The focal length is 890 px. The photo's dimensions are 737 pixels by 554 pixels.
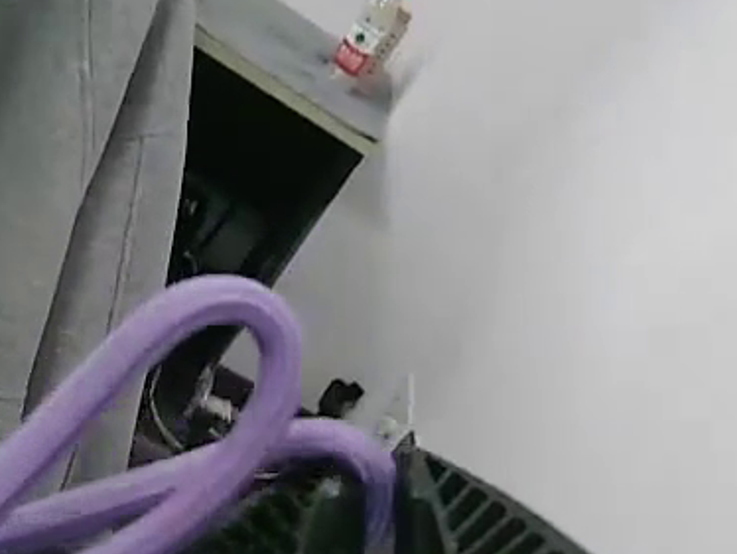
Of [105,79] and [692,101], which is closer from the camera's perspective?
[105,79]

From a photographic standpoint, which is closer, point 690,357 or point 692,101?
point 690,357

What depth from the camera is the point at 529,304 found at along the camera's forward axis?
1.223 meters

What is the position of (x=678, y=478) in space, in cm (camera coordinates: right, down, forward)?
(28.8, 18.7, 80.1)

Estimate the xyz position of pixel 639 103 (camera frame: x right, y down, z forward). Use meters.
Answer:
(0.370, -0.237, 1.205)

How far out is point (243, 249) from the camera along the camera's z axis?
1926mm

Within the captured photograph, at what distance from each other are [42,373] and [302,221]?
1187 millimetres

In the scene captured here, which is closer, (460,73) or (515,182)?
(515,182)

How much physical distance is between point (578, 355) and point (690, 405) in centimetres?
22.0

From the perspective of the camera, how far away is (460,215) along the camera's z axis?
1537 mm

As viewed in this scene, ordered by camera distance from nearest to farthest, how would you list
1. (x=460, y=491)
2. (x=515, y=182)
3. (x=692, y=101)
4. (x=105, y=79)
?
(x=460, y=491)
(x=105, y=79)
(x=692, y=101)
(x=515, y=182)

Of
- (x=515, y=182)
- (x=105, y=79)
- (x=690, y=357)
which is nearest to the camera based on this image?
(x=105, y=79)

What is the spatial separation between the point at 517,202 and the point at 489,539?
4.283ft

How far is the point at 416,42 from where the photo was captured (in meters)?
1.856

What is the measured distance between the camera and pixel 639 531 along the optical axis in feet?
2.660

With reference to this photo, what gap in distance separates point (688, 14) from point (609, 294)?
0.420 meters

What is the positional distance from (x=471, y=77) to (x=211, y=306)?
1.593m

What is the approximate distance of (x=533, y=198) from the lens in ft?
4.424

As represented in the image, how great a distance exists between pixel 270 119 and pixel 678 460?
1.180 metres

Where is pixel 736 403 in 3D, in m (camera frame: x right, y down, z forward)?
(0.335, 0.115, 0.787)

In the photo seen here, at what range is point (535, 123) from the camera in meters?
1.432

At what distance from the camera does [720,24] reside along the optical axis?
112.2 centimetres

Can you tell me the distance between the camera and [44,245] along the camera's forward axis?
0.624m
